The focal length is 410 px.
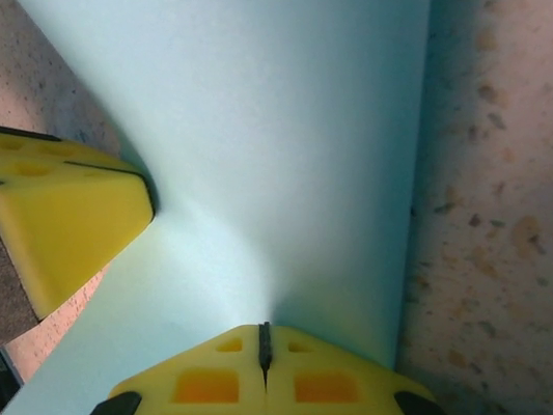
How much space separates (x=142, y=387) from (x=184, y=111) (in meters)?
0.063

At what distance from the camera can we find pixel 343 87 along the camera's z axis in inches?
2.62

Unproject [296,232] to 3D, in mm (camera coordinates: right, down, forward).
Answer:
(4, 5, 82)

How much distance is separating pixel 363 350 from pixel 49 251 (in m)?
0.073

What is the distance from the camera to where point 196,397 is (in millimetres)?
70

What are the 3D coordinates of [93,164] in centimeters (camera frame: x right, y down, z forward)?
(-5.1, -1.2, 11.1)

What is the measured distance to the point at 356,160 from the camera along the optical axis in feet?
0.226

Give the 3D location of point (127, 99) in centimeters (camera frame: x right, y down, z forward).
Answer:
(-4.4, -3.2, 11.7)

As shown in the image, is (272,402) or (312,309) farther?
(312,309)

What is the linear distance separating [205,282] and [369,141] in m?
0.065

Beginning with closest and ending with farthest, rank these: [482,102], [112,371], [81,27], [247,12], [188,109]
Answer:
[482,102]
[247,12]
[188,109]
[81,27]
[112,371]

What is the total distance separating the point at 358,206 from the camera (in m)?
0.071

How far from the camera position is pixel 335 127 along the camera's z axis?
0.229ft

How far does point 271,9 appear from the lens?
0.072 meters

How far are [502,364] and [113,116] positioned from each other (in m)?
0.118

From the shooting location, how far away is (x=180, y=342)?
129 mm

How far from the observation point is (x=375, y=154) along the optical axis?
0.218 ft

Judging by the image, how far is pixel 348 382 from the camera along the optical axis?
69mm

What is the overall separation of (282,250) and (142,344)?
0.090 m

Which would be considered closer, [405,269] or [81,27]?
[405,269]

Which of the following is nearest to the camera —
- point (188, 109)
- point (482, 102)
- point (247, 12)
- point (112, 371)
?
point (482, 102)

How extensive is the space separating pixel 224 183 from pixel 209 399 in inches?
1.81

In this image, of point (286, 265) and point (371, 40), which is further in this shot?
point (286, 265)
